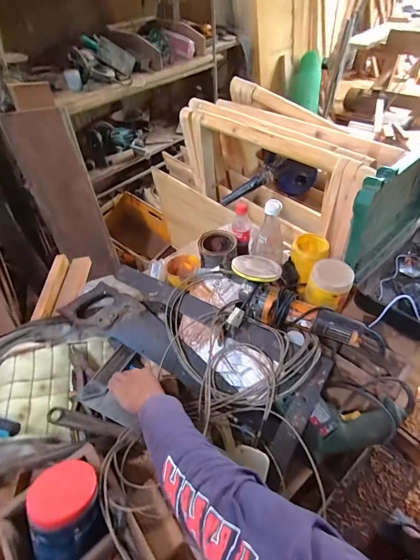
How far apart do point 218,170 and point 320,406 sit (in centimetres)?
102.1

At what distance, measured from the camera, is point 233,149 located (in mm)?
1191

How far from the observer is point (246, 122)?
2.905 feet

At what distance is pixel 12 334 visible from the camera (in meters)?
0.686

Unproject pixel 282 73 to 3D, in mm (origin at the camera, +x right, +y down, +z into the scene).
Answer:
(561, -1604, 2307)

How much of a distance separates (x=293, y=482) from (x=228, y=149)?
3.641 ft

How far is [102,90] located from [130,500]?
1601mm

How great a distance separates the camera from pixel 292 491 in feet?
1.687

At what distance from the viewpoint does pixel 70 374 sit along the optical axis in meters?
0.667

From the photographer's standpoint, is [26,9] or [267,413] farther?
[26,9]

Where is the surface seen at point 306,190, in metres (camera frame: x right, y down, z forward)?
(0.358, -0.332, 1.099)

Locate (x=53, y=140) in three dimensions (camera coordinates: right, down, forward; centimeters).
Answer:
(-65.0, -57.7, 123.1)

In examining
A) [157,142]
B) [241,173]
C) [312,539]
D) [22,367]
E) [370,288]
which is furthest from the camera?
[157,142]

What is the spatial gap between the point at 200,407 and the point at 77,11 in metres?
1.973

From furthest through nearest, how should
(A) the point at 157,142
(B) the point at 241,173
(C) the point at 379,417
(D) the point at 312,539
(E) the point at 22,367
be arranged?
(A) the point at 157,142 > (B) the point at 241,173 > (E) the point at 22,367 > (C) the point at 379,417 > (D) the point at 312,539

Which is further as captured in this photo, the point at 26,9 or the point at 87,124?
the point at 87,124

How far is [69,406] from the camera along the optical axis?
61.1cm

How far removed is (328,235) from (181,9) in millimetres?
2124

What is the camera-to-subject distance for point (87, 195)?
4.527ft

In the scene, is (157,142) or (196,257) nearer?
(196,257)

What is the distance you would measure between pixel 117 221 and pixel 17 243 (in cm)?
54.8

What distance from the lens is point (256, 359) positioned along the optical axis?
0.611m

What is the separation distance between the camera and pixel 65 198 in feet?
4.317
